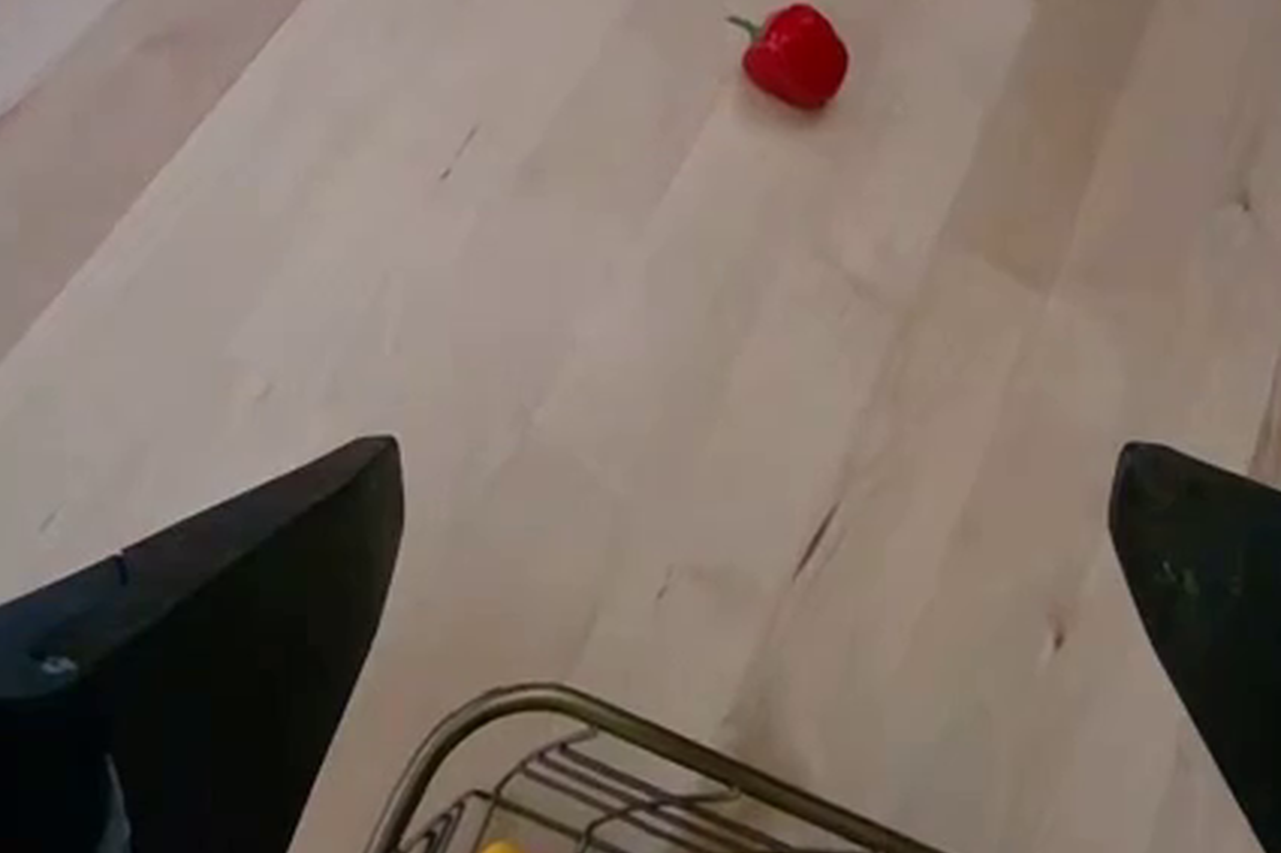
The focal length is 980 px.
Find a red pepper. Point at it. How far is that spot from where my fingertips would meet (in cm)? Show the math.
Where the fingertips would meet: at (744, 501), depth ≈ 11.0 cm
Red pepper: at (797, 58), depth ≈ 34.1 cm
Ahead = object depth - fingertip depth = 34.1 - 11.0 = 23.1 cm
Right of the fingertips ≈ 4.0 cm
Down from the fingertips ≈ -11.4 cm
Straight-line distance = √(ahead² + right² + down²) = √(23.1² + 4.0² + (-11.4)²) = 26.1 cm
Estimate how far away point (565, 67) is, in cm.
34.4
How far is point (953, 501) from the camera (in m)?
0.324
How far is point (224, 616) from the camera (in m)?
0.078
